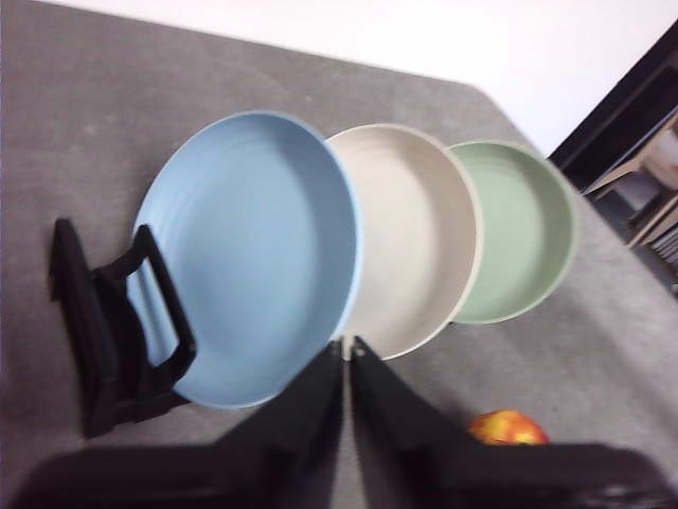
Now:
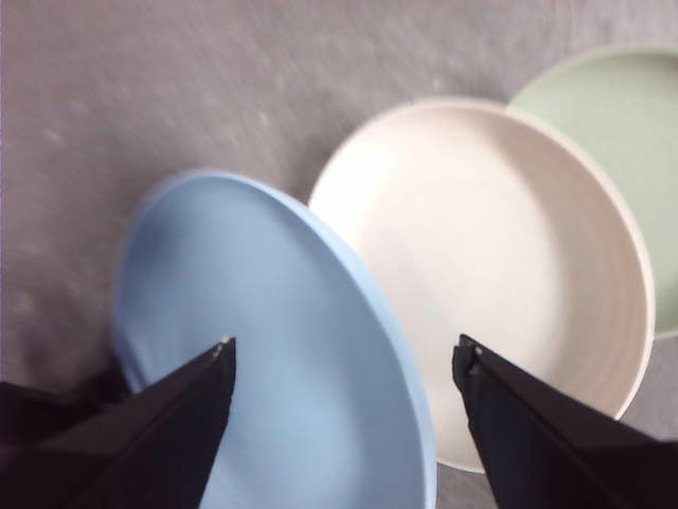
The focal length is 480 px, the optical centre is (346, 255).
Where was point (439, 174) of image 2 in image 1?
[370, 174]
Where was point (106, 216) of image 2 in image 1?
[121, 184]
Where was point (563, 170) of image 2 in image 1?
[441, 162]
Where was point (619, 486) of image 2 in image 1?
on the gripper
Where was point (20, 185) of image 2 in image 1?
[60, 150]
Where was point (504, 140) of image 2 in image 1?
[410, 150]
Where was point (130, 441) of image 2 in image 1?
on the gripper
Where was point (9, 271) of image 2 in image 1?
[41, 199]
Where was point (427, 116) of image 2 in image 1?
[366, 135]
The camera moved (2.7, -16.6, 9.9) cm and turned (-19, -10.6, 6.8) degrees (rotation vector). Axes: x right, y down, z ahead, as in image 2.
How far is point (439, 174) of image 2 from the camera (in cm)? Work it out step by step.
In image 1: (370, 174)
Lens distortion: small
With the camera's turn undone = (370, 174) rotated by (19, 10.6, -6.8) degrees = (448, -20)
Parallax in y = -20 − 174 = -194 px
Pixels from centre = -20 − 255 = -275 px
Depth = (focal length × move down − pixels from centre × move ahead) / parallax = (480 × (-16.6) − (-275) × 9.9) / (-194) = (-7968 − (-2722.5)) / (-194) = -5245.5 / (-194) = 27.0 cm
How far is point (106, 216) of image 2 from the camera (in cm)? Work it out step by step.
In image 1: (121, 184)
Lens distortion: small
With the camera's turn undone = (121, 184) rotated by (19, 10.6, -6.8) degrees = (189, 42)
Parallax in y = 42 − 216 = -174 px
Pixels from centre = 42 − 255 = -213 px
Depth = (focal length × move down − pixels from centre × move ahead) / parallax = (480 × (-16.6) − (-213) × 9.9) / (-174) = (-7968 − (-2108.7)) / (-174) = -5859.3 / (-174) = 33.7 cm
